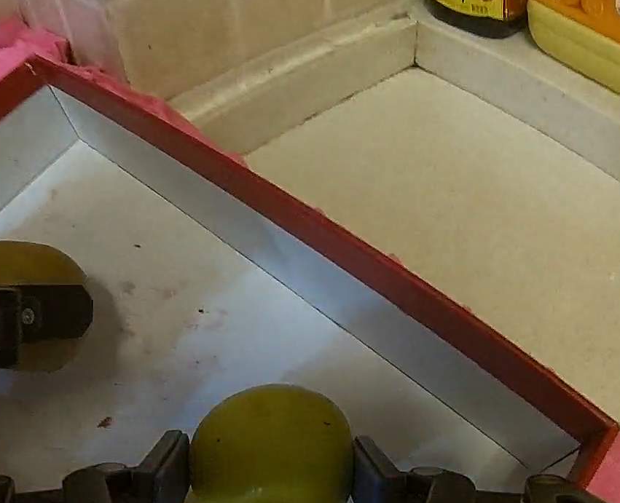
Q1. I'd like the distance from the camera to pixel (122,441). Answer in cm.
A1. 20.1

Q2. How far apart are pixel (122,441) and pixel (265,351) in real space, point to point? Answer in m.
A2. 0.070

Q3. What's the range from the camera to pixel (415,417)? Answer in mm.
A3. 197

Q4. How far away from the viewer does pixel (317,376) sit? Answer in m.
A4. 0.211

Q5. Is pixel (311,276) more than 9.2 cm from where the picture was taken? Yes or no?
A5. Yes

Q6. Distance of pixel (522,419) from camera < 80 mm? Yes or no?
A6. No

